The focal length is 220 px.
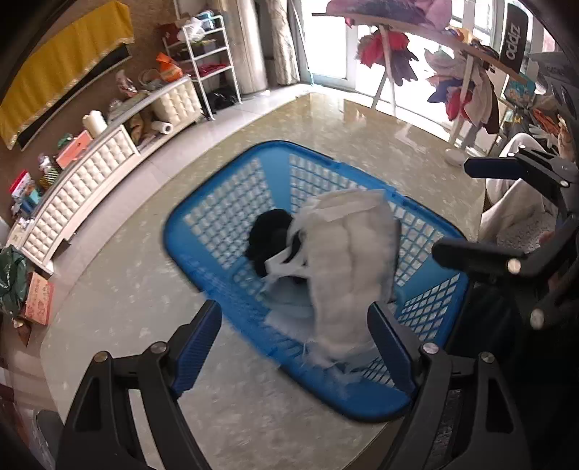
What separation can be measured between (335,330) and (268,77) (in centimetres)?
216.4

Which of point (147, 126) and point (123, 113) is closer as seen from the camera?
point (123, 113)

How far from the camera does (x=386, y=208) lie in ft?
0.626

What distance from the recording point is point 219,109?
149.6cm

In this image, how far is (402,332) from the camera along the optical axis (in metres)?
0.078

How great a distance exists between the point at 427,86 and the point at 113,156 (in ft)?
7.540

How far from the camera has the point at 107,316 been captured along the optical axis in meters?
0.280

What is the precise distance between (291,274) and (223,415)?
0.674ft

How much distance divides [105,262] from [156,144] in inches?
50.73

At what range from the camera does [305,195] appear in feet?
0.884

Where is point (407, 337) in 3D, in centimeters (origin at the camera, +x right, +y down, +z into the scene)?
(4.6, 3.8, 7.5)

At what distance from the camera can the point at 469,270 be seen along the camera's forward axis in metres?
0.079

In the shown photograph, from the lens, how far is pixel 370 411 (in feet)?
0.326

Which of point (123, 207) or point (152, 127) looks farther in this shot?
point (152, 127)

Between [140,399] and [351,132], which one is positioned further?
[351,132]

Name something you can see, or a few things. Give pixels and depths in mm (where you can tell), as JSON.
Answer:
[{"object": "clothes rack", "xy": [467, 83]}, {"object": "blue plastic basket", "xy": [217, 231], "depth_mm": 251}, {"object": "white padded garment", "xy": [355, 260], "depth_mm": 178}]

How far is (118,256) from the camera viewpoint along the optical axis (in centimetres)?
34.4

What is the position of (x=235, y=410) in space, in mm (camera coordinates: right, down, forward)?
(-69, 206, 209)
